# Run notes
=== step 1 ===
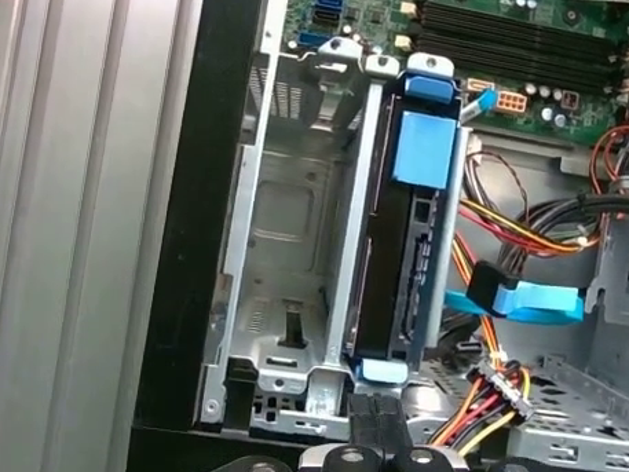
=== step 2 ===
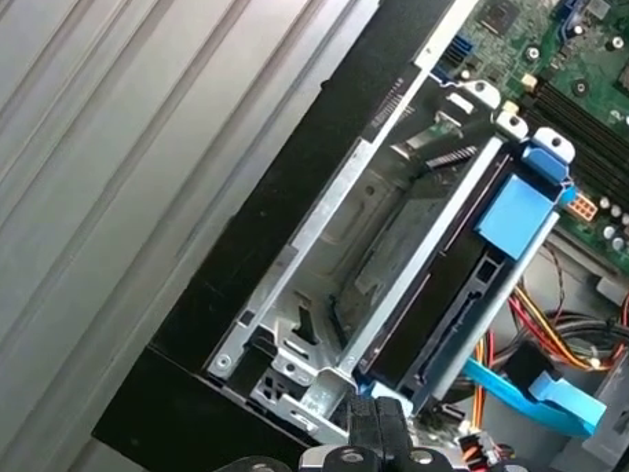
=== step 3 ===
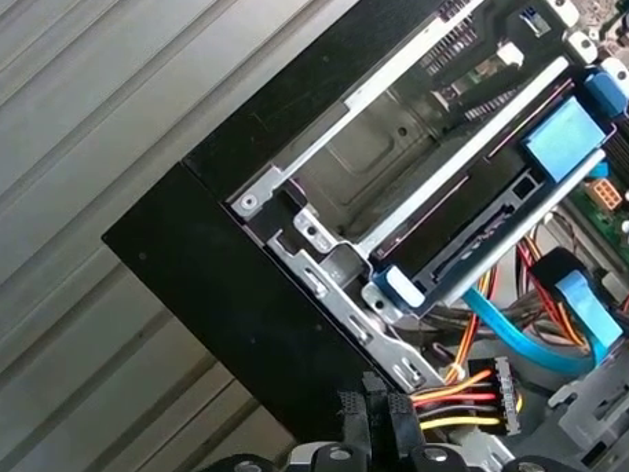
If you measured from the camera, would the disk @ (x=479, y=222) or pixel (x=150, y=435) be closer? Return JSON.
{"estimate": "disk @ (x=479, y=222)"}

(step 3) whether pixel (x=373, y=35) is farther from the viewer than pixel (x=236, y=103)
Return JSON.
{"estimate": false}

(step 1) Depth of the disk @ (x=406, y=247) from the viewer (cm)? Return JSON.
{"estimate_cm": 20.5}

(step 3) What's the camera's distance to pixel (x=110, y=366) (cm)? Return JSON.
{"estimate_cm": 35.4}

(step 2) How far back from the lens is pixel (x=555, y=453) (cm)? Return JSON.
{"estimate_cm": 36.6}

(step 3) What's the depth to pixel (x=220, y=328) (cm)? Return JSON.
{"estimate_cm": 17.8}

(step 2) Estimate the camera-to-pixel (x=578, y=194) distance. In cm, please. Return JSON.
{"estimate_cm": 33.5}

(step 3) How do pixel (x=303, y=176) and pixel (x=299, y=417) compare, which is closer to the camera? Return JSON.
{"estimate": "pixel (x=299, y=417)"}

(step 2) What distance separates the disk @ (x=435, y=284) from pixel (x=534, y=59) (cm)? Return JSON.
{"estimate_cm": 21.1}

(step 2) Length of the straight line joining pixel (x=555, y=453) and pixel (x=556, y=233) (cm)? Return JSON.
{"estimate_cm": 15.0}

